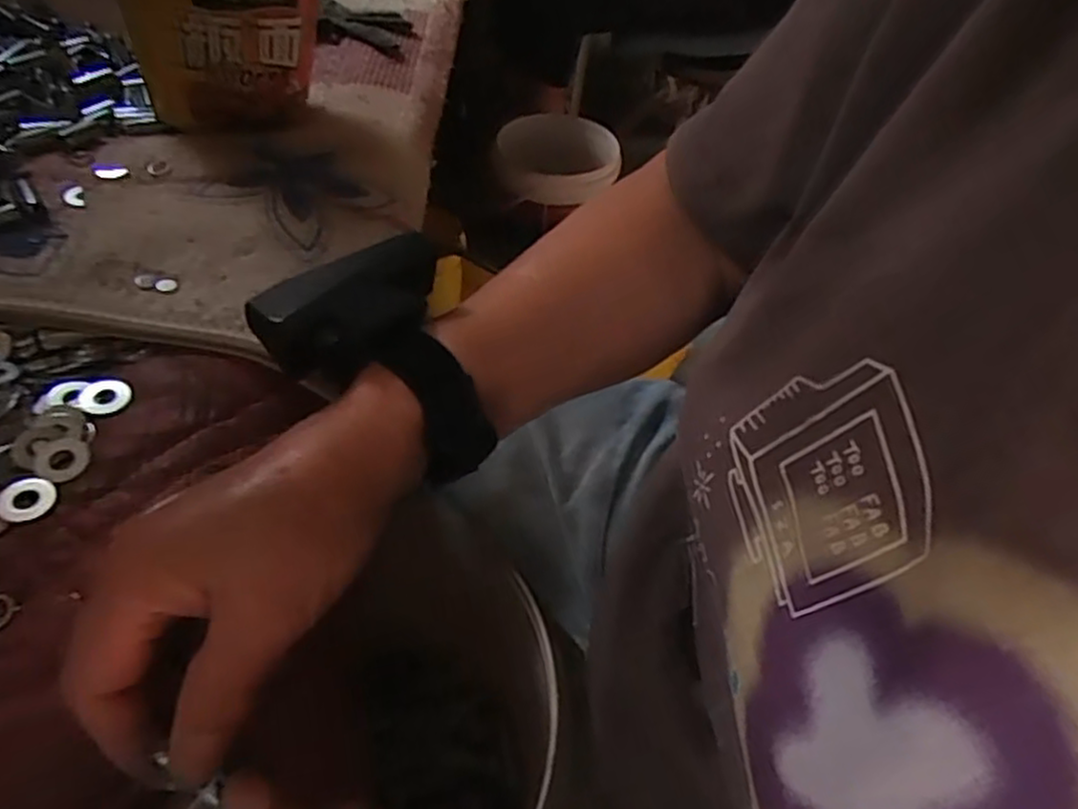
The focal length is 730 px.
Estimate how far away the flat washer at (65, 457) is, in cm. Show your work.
Opposite edges: (32, 459), (90, 459)
Physical span ≈ 2.6 cm
Apparent span = 90 − 32 = 58 px
Depth = focal length × physical span ÷ apparent span = 730 × 2.6 ÷ 58 = 32.7 cm
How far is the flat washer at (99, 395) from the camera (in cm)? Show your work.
Opposite edges: (76, 398), (132, 398)
Physical span ≈ 2.7 cm
Apparent span = 132 − 76 = 56 px
Depth = focal length × physical span ÷ apparent span = 730 × 2.7 ÷ 56 = 35.2 cm
